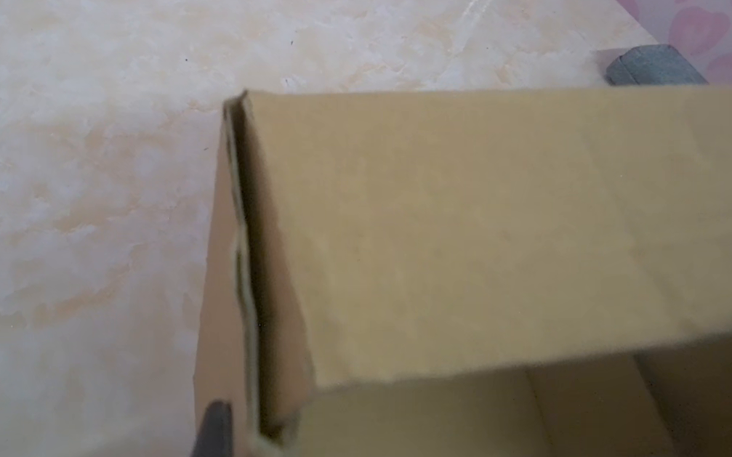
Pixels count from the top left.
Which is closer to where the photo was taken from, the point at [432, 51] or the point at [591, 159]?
point at [591, 159]

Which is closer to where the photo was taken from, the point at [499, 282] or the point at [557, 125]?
point at [499, 282]

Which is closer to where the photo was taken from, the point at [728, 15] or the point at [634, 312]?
point at [634, 312]

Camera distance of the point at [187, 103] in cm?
35.5

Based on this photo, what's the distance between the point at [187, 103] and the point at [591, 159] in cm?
32.3

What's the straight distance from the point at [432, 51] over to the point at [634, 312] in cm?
44.8

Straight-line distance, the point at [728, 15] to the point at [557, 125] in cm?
67.7

